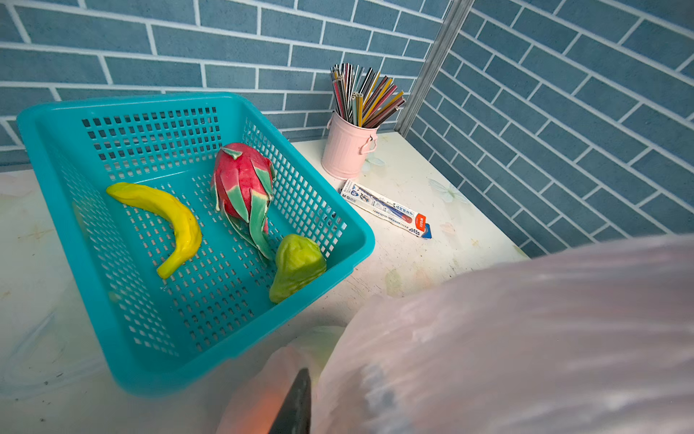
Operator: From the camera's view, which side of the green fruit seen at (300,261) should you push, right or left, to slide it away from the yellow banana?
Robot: left
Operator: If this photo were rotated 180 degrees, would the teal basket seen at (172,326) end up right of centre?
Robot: yes
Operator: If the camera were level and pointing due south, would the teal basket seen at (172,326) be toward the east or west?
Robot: east
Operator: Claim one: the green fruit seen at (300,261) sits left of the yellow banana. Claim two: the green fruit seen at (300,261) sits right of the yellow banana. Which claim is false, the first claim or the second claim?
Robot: the first claim
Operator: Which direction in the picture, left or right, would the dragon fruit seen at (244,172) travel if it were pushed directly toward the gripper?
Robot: right
